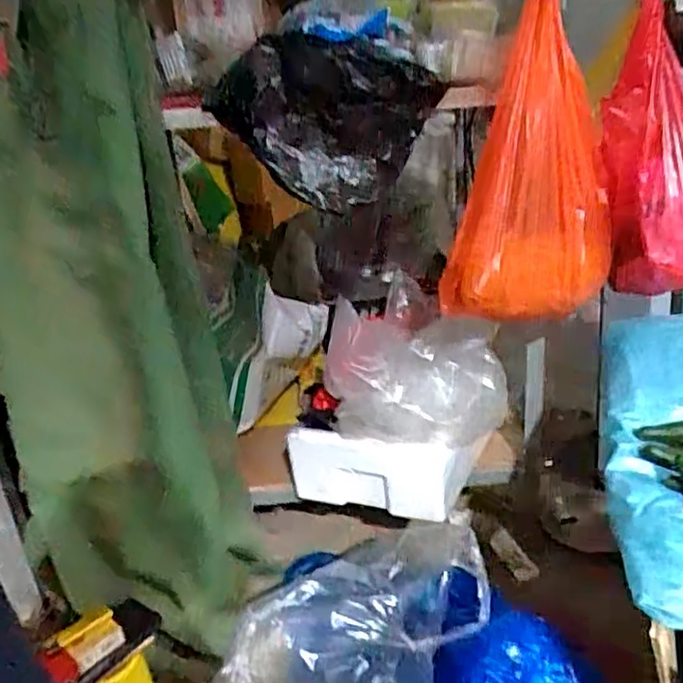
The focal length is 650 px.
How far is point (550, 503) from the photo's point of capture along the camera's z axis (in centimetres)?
128.1

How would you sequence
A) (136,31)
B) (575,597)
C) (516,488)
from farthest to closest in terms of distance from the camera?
(516,488), (575,597), (136,31)

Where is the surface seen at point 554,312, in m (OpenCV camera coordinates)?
(0.298, -0.041, 0.911)

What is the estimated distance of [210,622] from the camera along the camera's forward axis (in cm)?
103.0

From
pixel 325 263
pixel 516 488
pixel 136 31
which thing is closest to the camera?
pixel 136 31

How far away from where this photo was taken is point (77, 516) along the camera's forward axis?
3.283ft

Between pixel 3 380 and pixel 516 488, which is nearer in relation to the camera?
pixel 3 380

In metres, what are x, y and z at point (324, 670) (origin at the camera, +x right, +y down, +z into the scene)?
(-0.021, 0.417, 0.822)

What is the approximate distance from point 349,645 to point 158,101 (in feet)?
2.61

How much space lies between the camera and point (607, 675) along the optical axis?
3.220 feet

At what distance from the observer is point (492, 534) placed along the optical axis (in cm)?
121.5

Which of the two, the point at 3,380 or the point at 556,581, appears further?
the point at 556,581

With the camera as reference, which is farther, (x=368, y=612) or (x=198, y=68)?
(x=198, y=68)

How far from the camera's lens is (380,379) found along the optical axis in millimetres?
996

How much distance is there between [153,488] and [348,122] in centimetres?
63.3

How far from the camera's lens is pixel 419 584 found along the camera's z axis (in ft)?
2.96

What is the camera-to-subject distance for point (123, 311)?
98.5 cm

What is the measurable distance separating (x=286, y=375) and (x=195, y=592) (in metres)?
0.48

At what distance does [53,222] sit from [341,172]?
43.1 centimetres

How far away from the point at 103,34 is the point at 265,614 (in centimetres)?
81.9

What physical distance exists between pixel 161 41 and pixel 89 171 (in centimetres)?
25.5

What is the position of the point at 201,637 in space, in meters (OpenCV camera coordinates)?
(-0.222, 0.469, 1.029)

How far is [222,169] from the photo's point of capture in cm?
233.7
